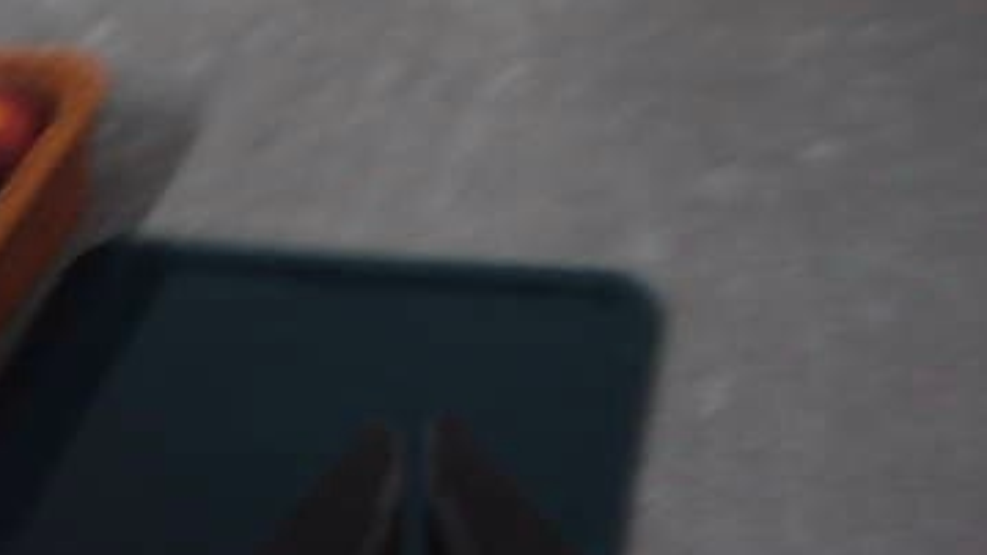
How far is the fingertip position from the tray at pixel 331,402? approximately 0.365 m
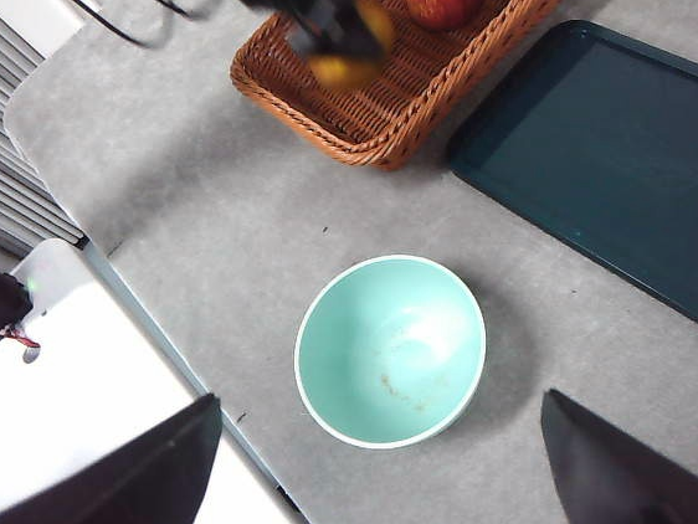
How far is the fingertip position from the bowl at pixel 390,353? approximately 0.269 m
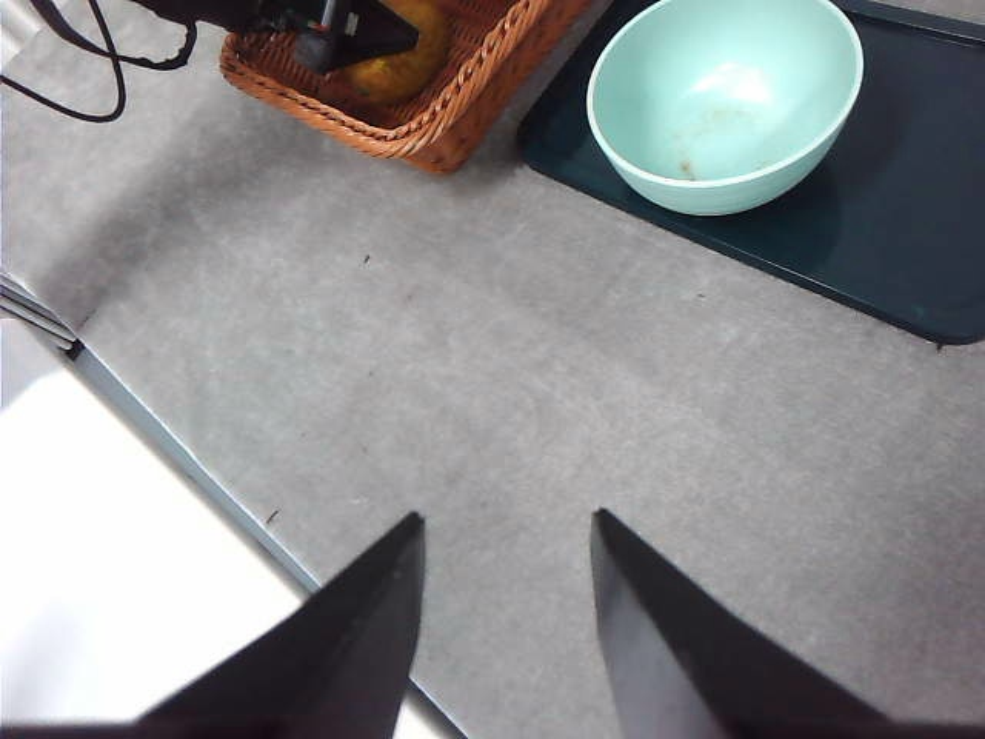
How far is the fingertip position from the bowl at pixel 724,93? approximately 0.328 m
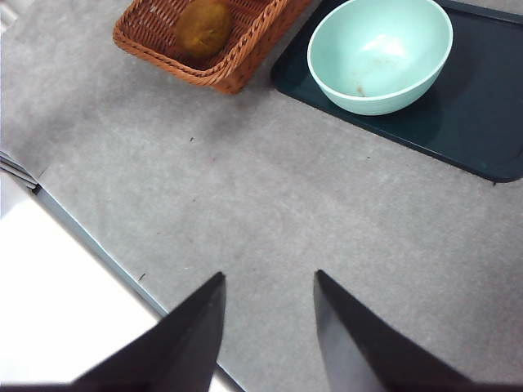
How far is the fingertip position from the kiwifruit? approximately 0.367 m
